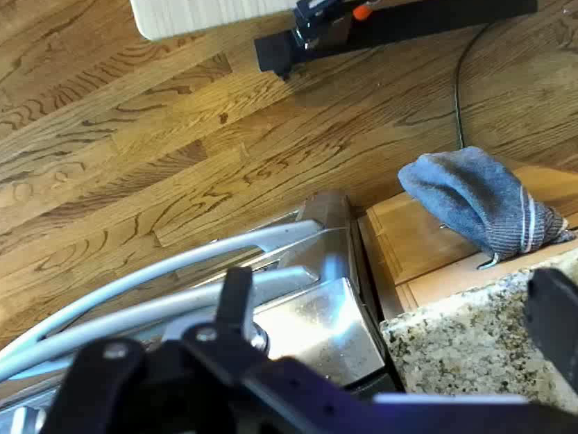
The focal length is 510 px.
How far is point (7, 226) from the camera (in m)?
1.401
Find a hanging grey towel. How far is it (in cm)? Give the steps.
Location: (475, 197)
Opposite edges: (462, 234), (512, 174)
Apparent size = sqrt((512 - 462)^2 + (234 - 174)^2) = 78 px
Physical size ≈ 10.3 cm
Distance = focal length * physical size / apparent size = 510 * 10.3 / 78 = 67.3 cm
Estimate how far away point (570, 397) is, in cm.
51.0
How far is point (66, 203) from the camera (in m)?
1.376
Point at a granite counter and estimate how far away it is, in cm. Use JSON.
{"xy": [475, 343], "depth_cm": 50.4}
